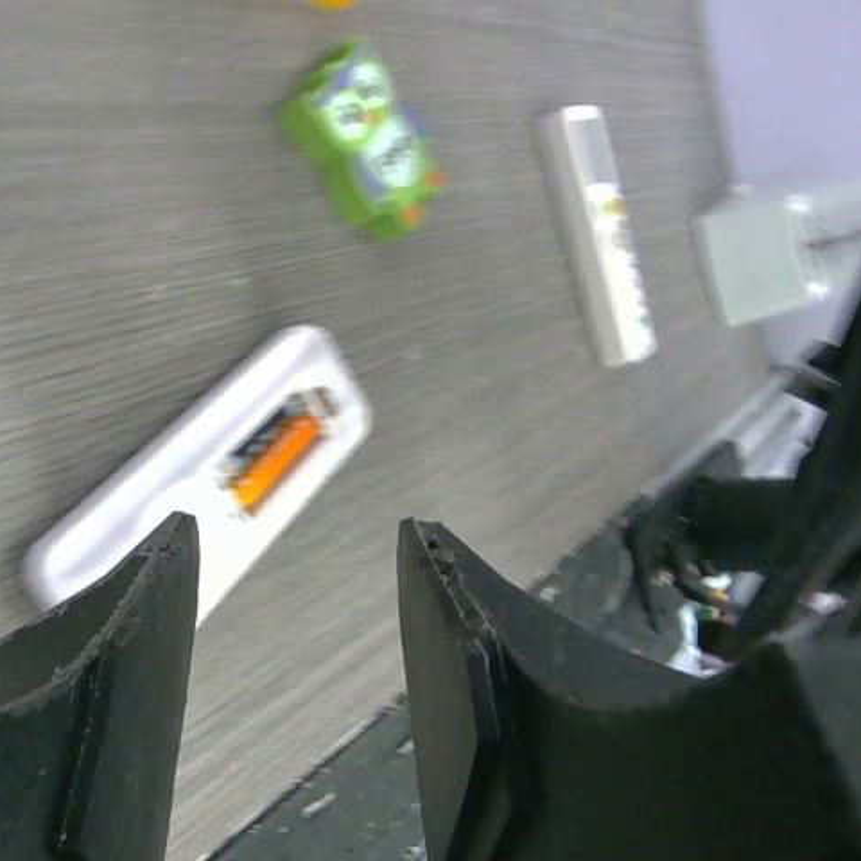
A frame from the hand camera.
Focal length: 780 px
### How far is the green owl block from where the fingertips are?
About 19.9 centimetres

